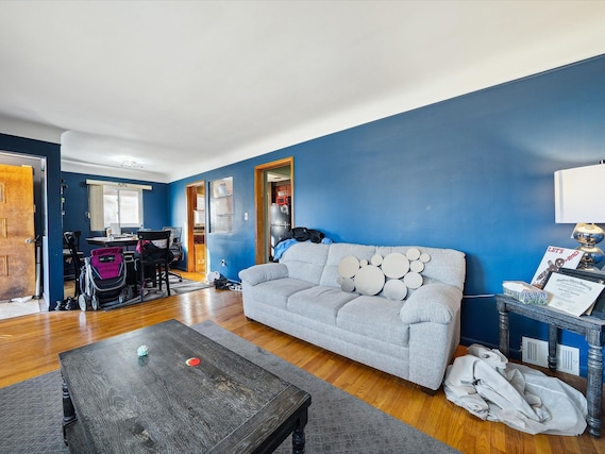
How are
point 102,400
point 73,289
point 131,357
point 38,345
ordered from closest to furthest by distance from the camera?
point 102,400 < point 131,357 < point 38,345 < point 73,289

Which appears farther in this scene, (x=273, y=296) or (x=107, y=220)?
(x=107, y=220)

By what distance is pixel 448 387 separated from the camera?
1667 mm

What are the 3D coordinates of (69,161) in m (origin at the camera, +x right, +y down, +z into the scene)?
(-4.77, -1.34, 4.71)

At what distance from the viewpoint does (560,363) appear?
75.4 inches

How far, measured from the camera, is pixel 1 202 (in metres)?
3.30

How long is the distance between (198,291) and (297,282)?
7.07ft

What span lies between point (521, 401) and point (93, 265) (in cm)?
449

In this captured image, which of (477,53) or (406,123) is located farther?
(406,123)

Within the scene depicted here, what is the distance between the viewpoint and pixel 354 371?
6.36 feet

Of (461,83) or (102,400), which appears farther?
(461,83)

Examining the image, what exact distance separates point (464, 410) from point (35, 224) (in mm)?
5800

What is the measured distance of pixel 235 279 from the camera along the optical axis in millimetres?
4596

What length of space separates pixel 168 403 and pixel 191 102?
2.76 m

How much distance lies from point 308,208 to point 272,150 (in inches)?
47.2

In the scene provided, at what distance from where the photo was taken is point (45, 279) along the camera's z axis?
328 cm

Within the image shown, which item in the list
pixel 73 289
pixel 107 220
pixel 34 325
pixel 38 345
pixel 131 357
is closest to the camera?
pixel 131 357

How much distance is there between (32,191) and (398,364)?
5.40 metres

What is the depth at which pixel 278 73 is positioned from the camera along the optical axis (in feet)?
7.08

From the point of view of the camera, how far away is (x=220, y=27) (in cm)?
160

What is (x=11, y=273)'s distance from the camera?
3.37m

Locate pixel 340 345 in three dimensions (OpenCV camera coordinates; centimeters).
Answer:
(31, 98, 202)

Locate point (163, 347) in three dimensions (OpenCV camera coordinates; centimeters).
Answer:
(-84, 72, 141)
